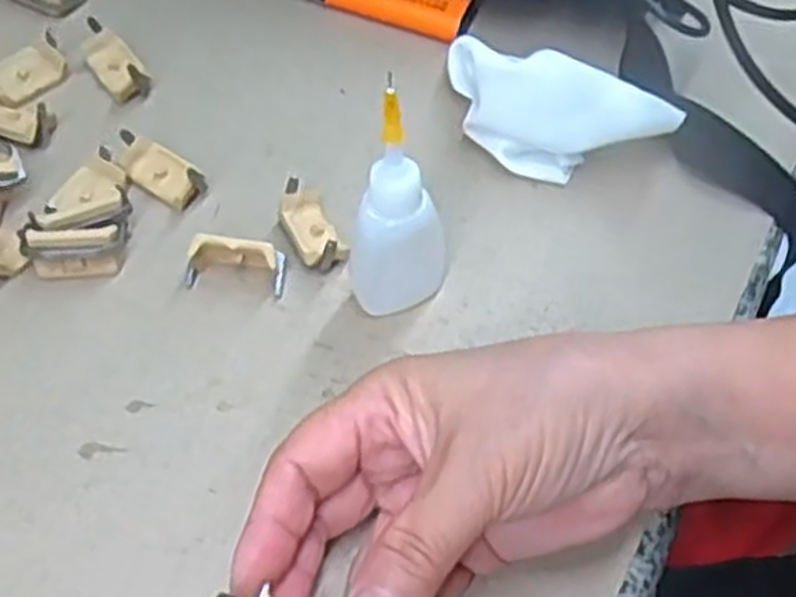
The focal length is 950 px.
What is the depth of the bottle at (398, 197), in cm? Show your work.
Endpoints: (389, 78), (404, 312)
Real size ≈ 7.9 cm
Apparent size = √((404 − 389)² + (312 − 78)²) = 234 px
Depth = focal length × real size ÷ apparent size = 950 × 7.9 ÷ 234 = 32.1 cm
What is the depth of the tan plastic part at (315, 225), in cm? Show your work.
Endpoints: (286, 182), (335, 267)
Real size ≈ 3.8 cm
Apparent size = √((335 − 286)² + (267 − 182)²) = 98 px
Depth = focal length × real size ÷ apparent size = 950 × 3.8 ÷ 98 = 36.8 cm
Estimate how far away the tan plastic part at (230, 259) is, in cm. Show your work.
Endpoints: (187, 258), (286, 271)
Real size ≈ 3.7 cm
Apparent size = √((286 − 187)² + (271 − 258)²) = 100 px
Depth = focal length × real size ÷ apparent size = 950 × 3.7 ÷ 100 = 35.1 cm
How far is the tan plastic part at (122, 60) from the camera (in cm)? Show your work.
Endpoints: (88, 17), (147, 95)
Real size ≈ 4.1 cm
Apparent size = √((147 − 88)² + (95 − 17)²) = 98 px
Depth = focal length × real size ÷ apparent size = 950 × 4.1 ÷ 98 = 39.7 cm
